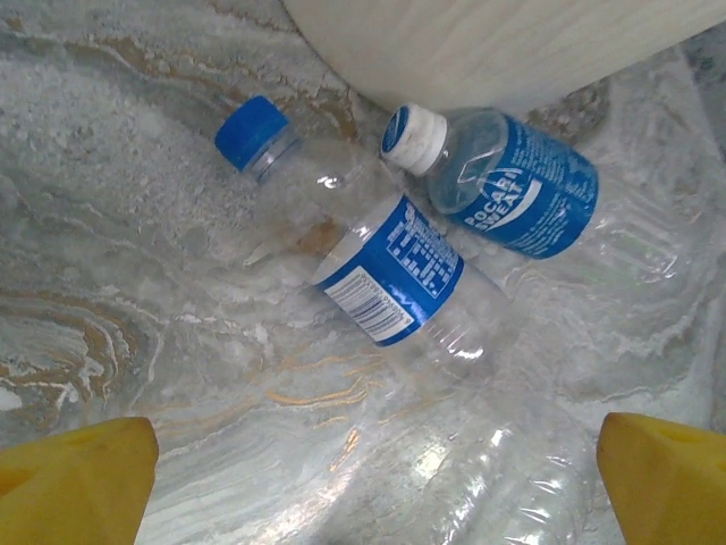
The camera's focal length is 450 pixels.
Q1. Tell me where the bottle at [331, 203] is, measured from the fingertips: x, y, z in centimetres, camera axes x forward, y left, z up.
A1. [9.3, 1.7, 6.4]

